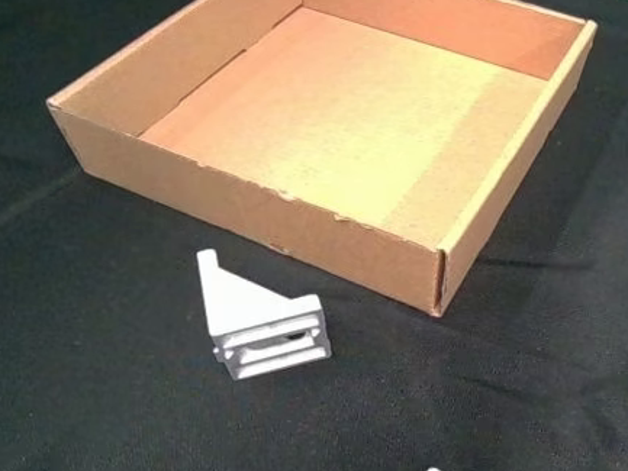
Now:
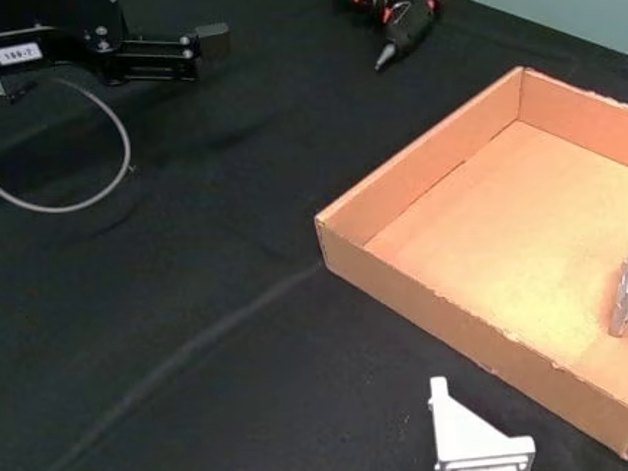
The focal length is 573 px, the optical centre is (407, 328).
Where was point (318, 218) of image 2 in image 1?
[51, 102]
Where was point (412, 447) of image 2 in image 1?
[197, 343]
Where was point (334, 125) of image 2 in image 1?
[89, 25]
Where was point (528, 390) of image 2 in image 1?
[325, 263]
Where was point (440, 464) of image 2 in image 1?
[217, 344]
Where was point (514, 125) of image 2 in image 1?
[299, 11]
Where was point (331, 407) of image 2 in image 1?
[95, 317]
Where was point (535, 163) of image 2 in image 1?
[324, 45]
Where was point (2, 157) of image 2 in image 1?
out of view
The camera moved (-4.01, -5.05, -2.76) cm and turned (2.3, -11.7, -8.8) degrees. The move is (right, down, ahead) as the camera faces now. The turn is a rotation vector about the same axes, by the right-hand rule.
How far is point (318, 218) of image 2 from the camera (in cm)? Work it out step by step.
In image 1: (51, 102)
Lens distortion: small
With the camera's turn undone = (51, 102) rotated by (-2.3, 11.7, 8.8) degrees = (232, 109)
Parallax in y = 109 - 218 = -109 px
Pixels from centre = 109 - 328 = -219 px
Depth = (focal length * move down - pixels from centre * move ahead) / parallax = (573 * (-5.05) - (-219) * (-2.76)) / (-109) = (-2893.65 - 604.44) / (-109) = -3498.09 / (-109) = 32.1 cm
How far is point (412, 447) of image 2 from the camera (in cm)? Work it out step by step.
In image 1: (197, 343)
Lens distortion: small
With the camera's turn undone = (197, 343) rotated by (-2.3, 11.7, 8.8) degrees = (320, 343)
Parallax in y = 343 - 447 = -104 px
Pixels from centre = 343 - 328 = 15 px
Depth = (focal length * move down - pixels from centre * move ahead) / parallax = (573 * (-5.05) - 15 * (-2.76)) / (-104) = (-2893.65 - (-41.4)) / (-104) = -2852.25 / (-104) = 27.4 cm
